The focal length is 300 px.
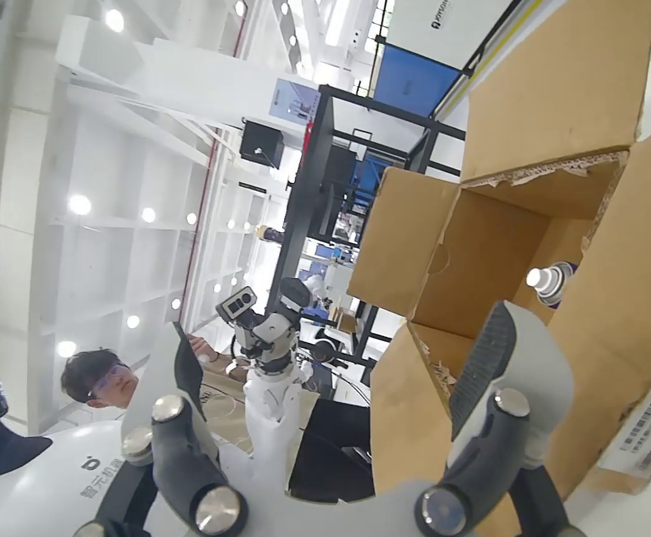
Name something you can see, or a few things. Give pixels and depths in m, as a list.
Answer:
- purple spray can (548, 283): 0.267 m

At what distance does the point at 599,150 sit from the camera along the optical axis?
0.586ft

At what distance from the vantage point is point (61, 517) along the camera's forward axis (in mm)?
293

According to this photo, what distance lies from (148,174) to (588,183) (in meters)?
5.72

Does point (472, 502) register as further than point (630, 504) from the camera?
No

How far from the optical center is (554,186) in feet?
0.94

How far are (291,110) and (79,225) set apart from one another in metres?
3.07

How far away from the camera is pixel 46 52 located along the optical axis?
3.07m

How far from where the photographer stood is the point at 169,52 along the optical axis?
12.600 feet

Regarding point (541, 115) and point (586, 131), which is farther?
point (541, 115)

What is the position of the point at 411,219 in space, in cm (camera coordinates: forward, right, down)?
(49.1, 13.6, -7.2)

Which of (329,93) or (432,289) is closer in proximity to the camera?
(432,289)

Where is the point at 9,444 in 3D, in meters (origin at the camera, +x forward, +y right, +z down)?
(0.367, -0.410, 0.226)

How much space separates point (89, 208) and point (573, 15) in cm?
521.5

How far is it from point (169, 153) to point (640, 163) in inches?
239.32

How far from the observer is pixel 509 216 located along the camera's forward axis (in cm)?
45.4

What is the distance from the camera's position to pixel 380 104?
3.033 feet

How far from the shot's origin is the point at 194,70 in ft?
12.73
